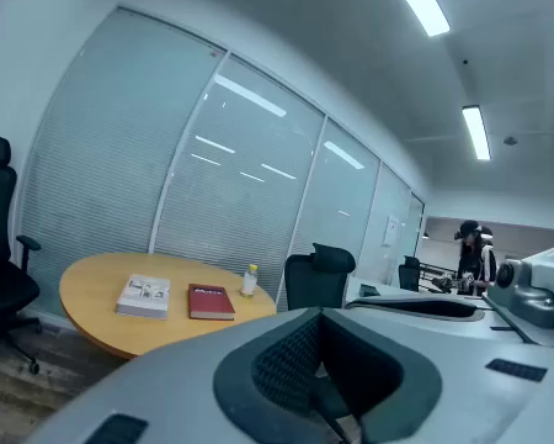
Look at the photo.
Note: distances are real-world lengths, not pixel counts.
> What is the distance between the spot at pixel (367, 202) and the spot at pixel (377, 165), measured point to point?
1.8 ft
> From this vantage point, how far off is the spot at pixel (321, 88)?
5.4 ft
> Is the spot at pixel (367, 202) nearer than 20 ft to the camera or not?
yep
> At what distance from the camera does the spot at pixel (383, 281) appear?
8.4 ft
